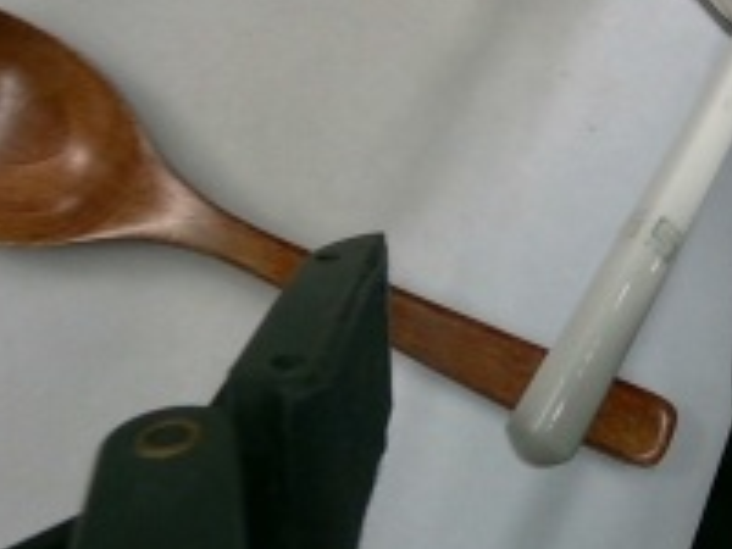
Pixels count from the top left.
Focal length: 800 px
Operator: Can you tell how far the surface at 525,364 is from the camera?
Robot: ~16.3 centimeters
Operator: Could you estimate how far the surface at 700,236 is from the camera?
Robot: ~17.4 centimeters
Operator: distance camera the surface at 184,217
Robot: ~15.7 centimeters
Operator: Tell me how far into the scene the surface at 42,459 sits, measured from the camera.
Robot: ~16.2 centimeters
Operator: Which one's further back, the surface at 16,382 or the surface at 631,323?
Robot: The surface at 16,382
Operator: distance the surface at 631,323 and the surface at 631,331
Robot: ~0.1 centimeters
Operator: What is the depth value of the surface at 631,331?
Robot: ~9.5 centimeters
